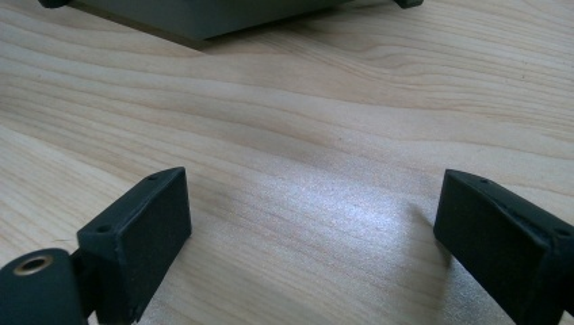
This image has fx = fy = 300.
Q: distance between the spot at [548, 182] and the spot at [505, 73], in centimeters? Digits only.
4.1

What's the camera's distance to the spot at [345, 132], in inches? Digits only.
3.5

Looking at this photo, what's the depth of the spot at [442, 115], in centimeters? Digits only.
9.2

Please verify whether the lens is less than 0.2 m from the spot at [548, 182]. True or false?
True

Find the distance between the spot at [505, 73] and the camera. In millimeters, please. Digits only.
101

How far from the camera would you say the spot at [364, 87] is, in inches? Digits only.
3.8

